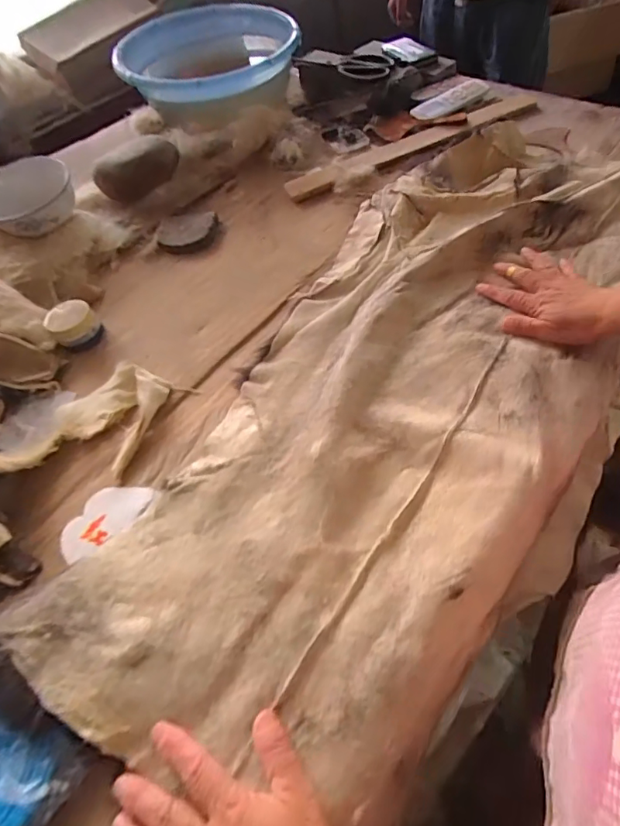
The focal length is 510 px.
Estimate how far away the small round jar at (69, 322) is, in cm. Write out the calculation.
Endpoints: (57, 304), (88, 348)
Physical size ≈ 6.9 cm
Size in pixels = sqrt((88 - 57)^2 + (348 - 304)^2) = 54 px
Distance = focal length * physical size / size in pixels = 510 * 6.9 / 54 = 65.2 cm
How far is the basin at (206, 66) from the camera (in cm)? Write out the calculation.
Endpoints: (115, 73), (300, 29)
Physical size ≈ 36.0 cm
Size in pixels = sqrt((300 - 115)^2 + (73 - 29)^2) = 190 px
Distance = focal length * physical size / size in pixels = 510 * 36.0 / 190 = 96.6 cm
